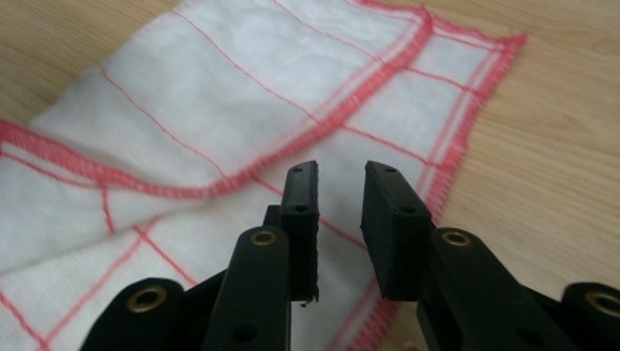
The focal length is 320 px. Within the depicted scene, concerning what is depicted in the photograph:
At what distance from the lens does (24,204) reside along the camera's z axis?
0.448ft

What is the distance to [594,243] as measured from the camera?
4.60 inches

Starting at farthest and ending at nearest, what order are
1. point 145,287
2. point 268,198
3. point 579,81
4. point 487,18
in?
point 487,18 → point 579,81 → point 268,198 → point 145,287

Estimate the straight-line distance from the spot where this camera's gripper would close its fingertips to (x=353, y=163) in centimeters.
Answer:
2.9

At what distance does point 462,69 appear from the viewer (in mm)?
160

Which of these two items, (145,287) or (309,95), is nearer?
(145,287)

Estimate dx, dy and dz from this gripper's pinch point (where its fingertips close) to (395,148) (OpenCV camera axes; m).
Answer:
(0.029, -0.018, 0.028)

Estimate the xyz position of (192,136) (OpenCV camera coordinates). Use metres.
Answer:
(-0.055, -0.018, 0.148)

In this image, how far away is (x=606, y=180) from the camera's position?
0.420 ft

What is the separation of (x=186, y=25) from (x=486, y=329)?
0.206 meters

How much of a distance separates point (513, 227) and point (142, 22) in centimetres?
22.3

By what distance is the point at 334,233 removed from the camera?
123 mm

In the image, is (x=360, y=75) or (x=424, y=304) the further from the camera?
(x=360, y=75)

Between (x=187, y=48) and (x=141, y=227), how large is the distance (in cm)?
10.5

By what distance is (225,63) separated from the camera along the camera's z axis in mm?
170

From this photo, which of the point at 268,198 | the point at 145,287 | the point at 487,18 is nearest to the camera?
the point at 145,287

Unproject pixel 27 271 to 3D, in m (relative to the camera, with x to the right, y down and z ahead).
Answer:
(-0.109, 0.037, 0.122)

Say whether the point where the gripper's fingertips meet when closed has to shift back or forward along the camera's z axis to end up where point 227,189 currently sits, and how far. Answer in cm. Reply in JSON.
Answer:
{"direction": "forward", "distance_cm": 2.2}

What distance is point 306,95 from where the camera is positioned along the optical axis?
0.514 ft

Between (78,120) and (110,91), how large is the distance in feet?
0.071

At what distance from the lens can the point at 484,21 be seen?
17.6 centimetres

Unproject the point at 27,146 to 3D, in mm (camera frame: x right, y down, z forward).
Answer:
(-135, -13, 151)

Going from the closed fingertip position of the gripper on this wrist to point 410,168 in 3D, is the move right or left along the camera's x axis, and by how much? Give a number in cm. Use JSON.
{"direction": "right", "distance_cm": 3.4}

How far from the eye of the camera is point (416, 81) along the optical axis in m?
0.158

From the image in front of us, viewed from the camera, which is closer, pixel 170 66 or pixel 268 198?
pixel 268 198

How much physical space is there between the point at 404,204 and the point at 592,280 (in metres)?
0.091
